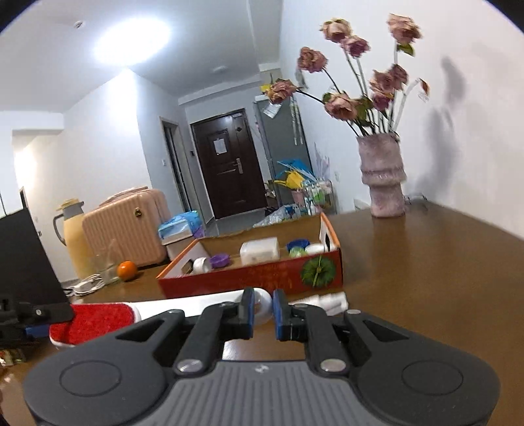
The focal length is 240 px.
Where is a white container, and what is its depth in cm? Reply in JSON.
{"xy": [259, 251], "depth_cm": 53.3}
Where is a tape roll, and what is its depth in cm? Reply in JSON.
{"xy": [201, 265], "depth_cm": 53.0}
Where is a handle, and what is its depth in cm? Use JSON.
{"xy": [262, 306], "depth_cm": 13.9}
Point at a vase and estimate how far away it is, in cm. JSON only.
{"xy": [383, 176], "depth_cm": 59.3}
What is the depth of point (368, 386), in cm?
4.5
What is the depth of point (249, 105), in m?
4.408
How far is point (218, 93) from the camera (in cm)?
431.9
